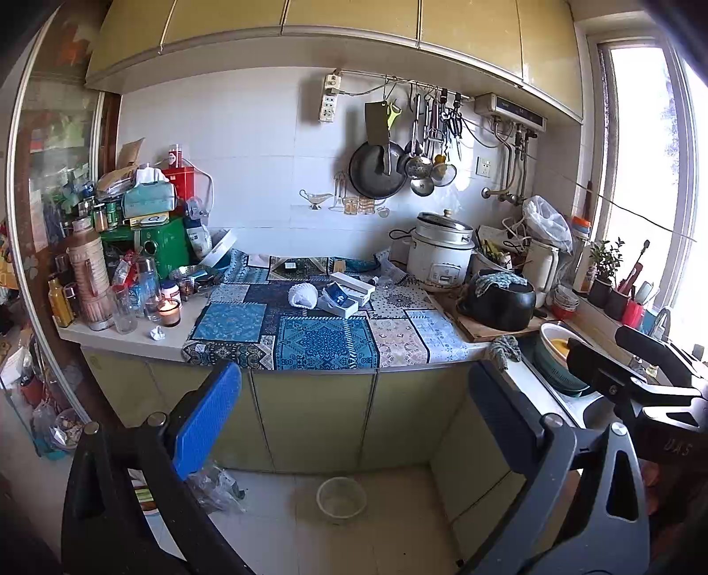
If the left half of the photo were blacked out, could you still see the lit candle?
(A) no
(B) yes
Answer:
A
If the lit candle were pushed sideways until it fit snugly against the rice cooker, which way would it travel in the photo, left or right?
(A) right
(B) left
Answer:
A
Does the lit candle fail to be nearer the camera than the rice cooker?
(A) no
(B) yes
Answer:
A
Would a student be correct in claiming the camera is closer to the rice cooker than to the lit candle?
(A) yes
(B) no
Answer:
B
If this photo were flipped vertically, which side would the black pot @ (x=498, y=301) be on, right or left?
(A) left
(B) right
Answer:
B
